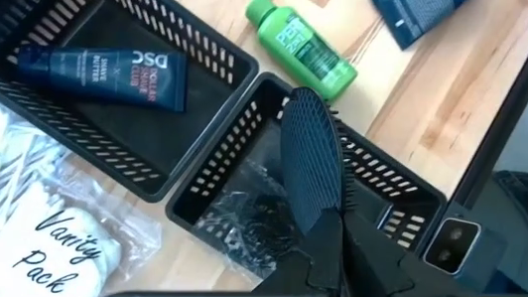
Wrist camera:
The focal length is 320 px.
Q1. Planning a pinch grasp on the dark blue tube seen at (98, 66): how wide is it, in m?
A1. 0.034 m

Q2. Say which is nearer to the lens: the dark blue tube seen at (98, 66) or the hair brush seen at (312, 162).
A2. The hair brush

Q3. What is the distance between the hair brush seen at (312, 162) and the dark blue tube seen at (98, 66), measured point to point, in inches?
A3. 7.5 in

